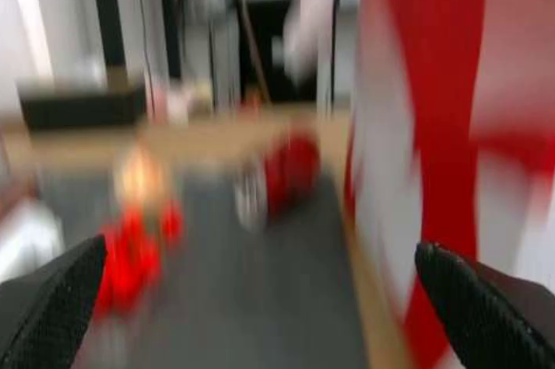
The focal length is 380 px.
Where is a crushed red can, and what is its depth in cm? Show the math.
Pixel: (279, 179)
Opposite edges: (236, 212), (318, 148)
Apparent size = sqrt((318 - 236)**2 + (212 - 148)**2) = 104 px
Actual size ~ 13.2 cm
Depth = focal length * actual size / apparent size = 380 * 13.2 / 104 = 48.2 cm
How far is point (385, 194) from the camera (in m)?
0.277
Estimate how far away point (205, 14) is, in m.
1.746
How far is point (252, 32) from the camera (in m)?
2.647
